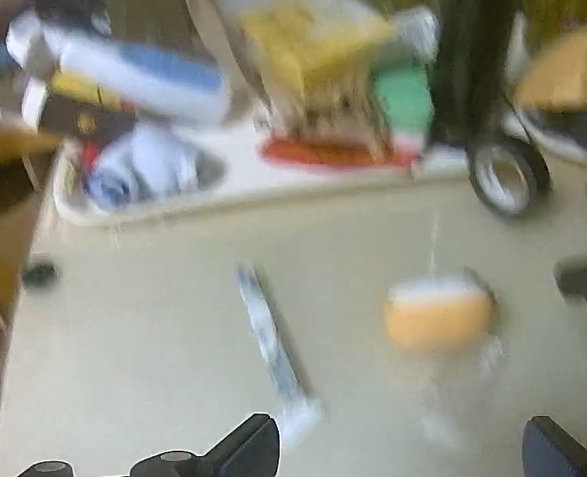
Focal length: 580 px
In the actual world, point <45, 209> is how far from point <252, 370>? Answer: 10.6 inches
How far is it from point <241, 336> over to point <205, 156>? Answer: 6.5 inches
I'm wondering how far point <96, 128> is from point <275, 243>. Answer: 8.4 inches
Distance of point <241, 336> from the lens? Answer: 15.3 inches
the camera and point <45, 209> more than 48 inches apart? Return a boolean. Answer: False
Tell me how far into the scene point <275, 243> sits, measured from the camera. Answer: 17.5 inches
